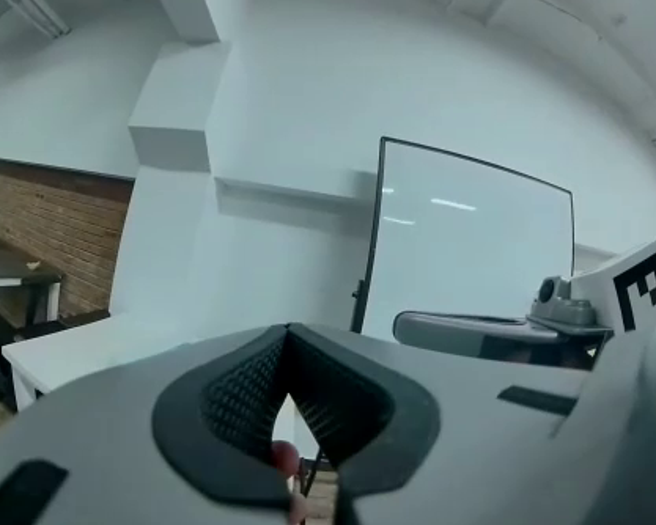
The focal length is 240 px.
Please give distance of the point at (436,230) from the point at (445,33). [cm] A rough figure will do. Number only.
143

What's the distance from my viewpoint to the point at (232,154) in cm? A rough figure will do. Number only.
94

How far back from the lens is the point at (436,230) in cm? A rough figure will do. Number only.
93

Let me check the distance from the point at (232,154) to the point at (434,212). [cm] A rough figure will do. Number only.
92

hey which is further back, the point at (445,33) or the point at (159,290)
point at (445,33)

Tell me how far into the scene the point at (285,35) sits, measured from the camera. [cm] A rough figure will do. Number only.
95

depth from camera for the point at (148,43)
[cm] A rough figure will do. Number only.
85

